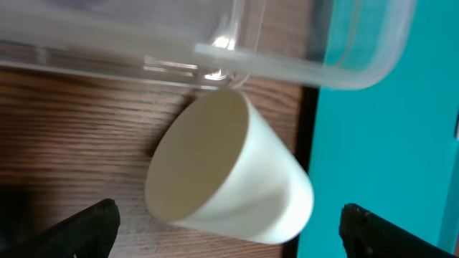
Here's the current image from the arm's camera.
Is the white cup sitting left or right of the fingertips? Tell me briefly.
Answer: Going by the photo, right.
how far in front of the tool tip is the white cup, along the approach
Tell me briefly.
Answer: The white cup: 0.4 in.
